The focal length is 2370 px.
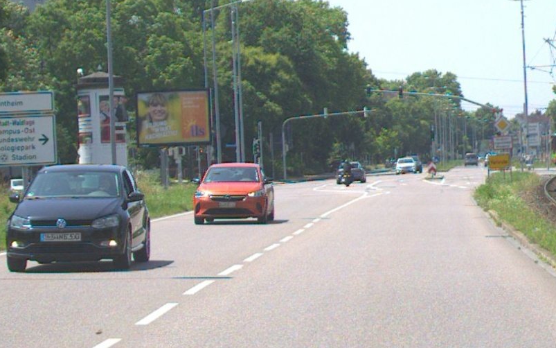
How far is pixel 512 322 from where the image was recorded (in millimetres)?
21894

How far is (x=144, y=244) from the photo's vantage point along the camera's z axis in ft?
108

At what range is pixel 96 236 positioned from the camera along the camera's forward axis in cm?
3288

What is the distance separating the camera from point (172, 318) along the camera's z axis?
22.5 metres

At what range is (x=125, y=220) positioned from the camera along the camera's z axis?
33.0 meters

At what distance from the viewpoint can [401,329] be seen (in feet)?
69.3

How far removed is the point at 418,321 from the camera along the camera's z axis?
2203 centimetres

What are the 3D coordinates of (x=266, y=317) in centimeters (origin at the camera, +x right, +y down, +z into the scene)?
(-10, 136, 2262)

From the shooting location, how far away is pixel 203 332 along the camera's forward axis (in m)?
20.7

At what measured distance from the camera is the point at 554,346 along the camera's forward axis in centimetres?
1935
